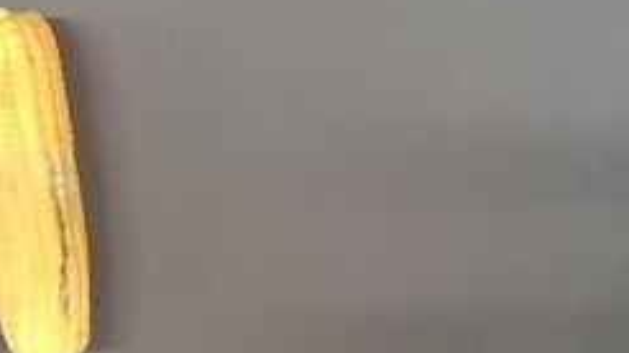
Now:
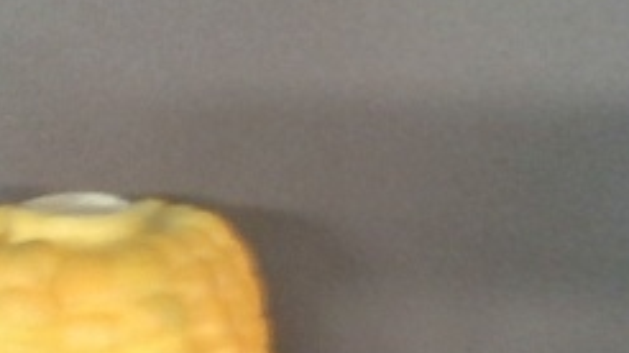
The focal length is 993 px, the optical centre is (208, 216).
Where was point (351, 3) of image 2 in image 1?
out of view
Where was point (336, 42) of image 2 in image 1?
out of view
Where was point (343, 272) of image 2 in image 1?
[92, 39]
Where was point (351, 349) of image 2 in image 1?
[97, 68]
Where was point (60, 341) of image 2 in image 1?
out of view
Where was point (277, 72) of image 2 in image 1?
out of view
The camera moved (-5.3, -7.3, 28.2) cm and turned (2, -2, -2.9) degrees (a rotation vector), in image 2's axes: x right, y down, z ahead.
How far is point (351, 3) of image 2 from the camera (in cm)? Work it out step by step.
In image 1: out of view, so can't triangulate
Estimated depth ≈ 14.9 cm
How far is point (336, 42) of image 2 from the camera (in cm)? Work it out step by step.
In image 1: out of view, so can't triangulate
Estimated depth ≈ 15.0 cm
